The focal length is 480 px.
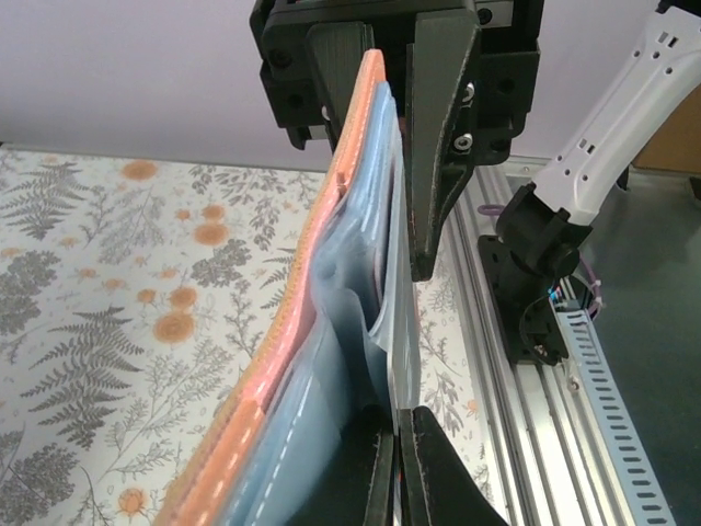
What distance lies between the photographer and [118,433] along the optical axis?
0.438 metres

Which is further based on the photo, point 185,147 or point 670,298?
point 185,147

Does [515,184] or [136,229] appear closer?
[136,229]

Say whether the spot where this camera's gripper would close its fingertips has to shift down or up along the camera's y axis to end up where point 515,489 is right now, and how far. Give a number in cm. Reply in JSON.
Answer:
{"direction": "down", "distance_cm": 17.4}

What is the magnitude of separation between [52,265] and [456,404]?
47.7 centimetres

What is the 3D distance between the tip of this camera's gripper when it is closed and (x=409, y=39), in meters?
0.123

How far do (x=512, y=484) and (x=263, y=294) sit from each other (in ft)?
1.079

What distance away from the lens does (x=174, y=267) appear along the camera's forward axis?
0.577 meters

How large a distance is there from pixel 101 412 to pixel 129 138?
48.4 centimetres

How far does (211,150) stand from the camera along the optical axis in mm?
795

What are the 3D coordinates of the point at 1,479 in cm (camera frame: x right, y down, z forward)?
(-28.3, 17.6, 40.8)

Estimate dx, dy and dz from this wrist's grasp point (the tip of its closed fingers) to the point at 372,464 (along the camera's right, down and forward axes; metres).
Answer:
(-0.007, -0.005, -0.026)

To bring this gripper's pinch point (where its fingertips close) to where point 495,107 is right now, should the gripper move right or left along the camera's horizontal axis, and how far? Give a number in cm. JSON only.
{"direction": "right", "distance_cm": 4.6}

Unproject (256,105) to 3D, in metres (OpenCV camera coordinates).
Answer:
(-0.142, -0.241, 0.739)

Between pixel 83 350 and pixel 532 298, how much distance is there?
482mm

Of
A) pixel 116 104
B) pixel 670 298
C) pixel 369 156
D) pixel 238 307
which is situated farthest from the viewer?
pixel 116 104

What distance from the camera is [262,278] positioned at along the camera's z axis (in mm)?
575

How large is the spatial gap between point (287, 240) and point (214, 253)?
9.1 centimetres

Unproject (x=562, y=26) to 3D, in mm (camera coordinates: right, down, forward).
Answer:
(304, -339, 651)

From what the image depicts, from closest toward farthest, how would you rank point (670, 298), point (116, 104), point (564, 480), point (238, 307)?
1. point (564, 480)
2. point (238, 307)
3. point (670, 298)
4. point (116, 104)

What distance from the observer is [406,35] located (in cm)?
15.3

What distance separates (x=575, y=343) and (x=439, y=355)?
0.166 m

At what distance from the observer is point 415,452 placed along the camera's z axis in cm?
7.2

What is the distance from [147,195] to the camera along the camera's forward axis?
0.662 meters

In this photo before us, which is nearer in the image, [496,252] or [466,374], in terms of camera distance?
[466,374]

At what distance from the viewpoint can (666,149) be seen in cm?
77.4

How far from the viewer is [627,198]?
0.740m
